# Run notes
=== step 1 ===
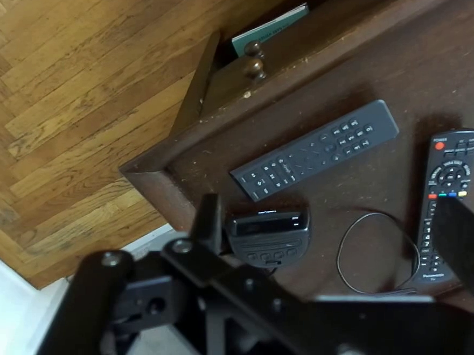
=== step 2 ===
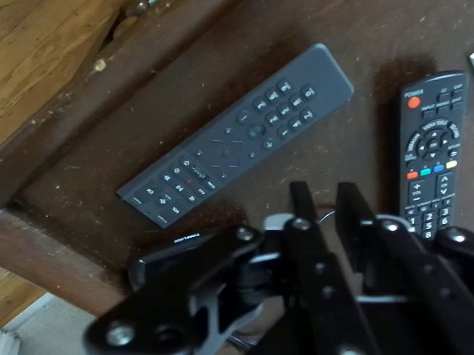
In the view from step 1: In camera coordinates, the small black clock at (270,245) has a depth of 17.7 inches.
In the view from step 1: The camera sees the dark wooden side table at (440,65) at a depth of 14.9 inches.
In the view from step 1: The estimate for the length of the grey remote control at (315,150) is 6.7 inches.
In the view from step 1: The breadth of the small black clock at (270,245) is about 3.7 inches.
